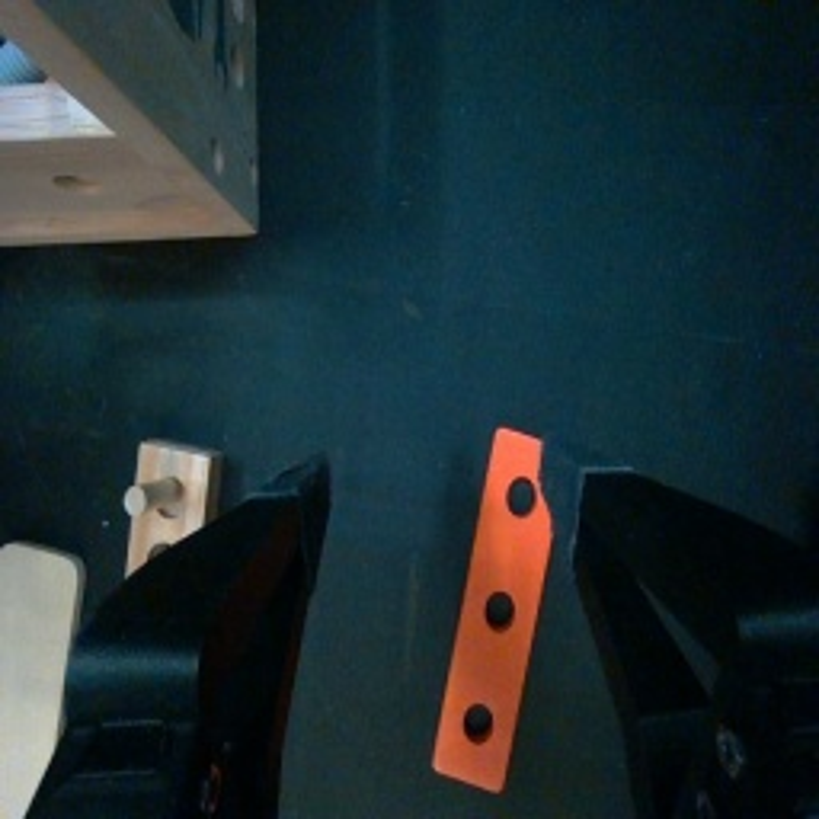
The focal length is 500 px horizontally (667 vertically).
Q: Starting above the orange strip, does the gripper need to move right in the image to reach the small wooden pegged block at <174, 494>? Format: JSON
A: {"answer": "no"}
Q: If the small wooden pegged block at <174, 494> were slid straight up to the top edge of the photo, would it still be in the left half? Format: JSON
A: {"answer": "yes"}
